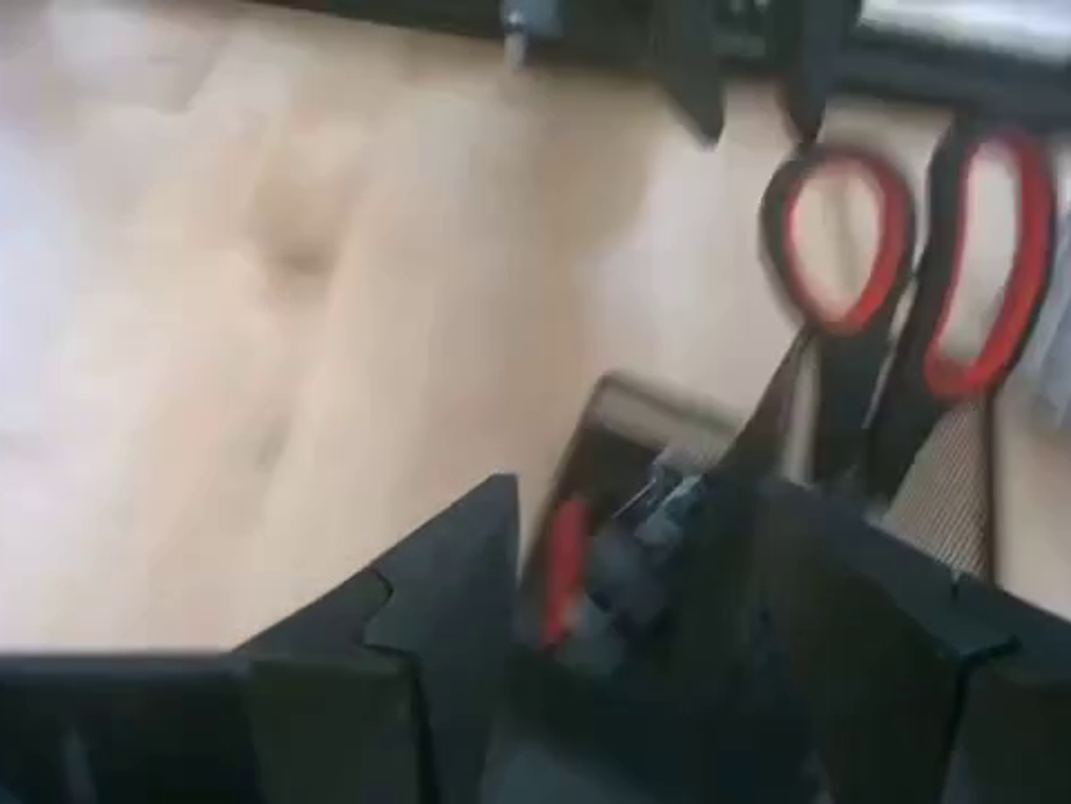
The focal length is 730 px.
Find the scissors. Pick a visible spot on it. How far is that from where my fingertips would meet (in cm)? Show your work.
Where the fingertips would meet: at (645, 525), depth ≈ 10.9 cm
Scissors: at (875, 423), depth ≈ 19.3 cm
Forward = object depth - fingertip depth = 19.3 - 10.9 = 8.4 cm
Right of the fingertips ≈ 7.0 cm
Down from the fingertips ≈ -1.3 cm
Total distance = √(forward² + right² + down²) = √(8.4² + 7.0² + (-1.3)²) = 11.0 cm
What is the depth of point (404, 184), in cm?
34.9
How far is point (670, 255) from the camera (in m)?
0.350
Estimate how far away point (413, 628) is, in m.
0.061
